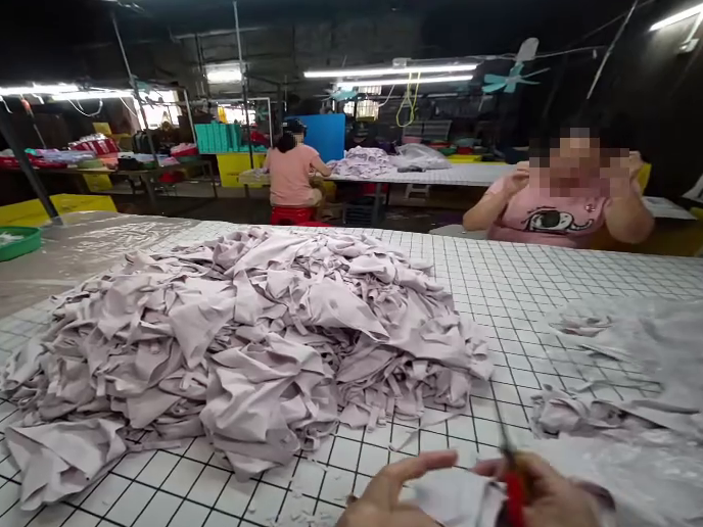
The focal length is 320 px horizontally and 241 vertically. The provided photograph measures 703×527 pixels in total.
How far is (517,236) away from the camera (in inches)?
53.09

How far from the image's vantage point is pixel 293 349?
0.475 meters

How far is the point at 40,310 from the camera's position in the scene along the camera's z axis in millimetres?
716

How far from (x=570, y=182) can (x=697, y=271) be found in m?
0.496

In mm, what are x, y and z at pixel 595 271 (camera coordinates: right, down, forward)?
(727, 32, 1107)

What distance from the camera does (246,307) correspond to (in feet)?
1.687

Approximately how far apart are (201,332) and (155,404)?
149 millimetres

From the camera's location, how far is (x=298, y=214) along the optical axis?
2373 millimetres

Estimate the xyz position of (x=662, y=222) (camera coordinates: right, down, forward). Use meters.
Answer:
(1.566, -0.281, 1.921)

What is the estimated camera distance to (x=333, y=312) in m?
0.532

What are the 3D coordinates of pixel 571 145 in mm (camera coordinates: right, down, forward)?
(695, -506, 1162)

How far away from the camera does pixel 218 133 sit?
4.739m

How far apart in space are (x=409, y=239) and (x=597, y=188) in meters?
0.589

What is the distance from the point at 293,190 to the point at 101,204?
126.1 cm

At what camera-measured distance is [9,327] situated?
0.635 metres

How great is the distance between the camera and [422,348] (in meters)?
0.553

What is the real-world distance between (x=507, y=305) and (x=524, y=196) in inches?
25.86

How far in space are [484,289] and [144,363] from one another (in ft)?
2.770
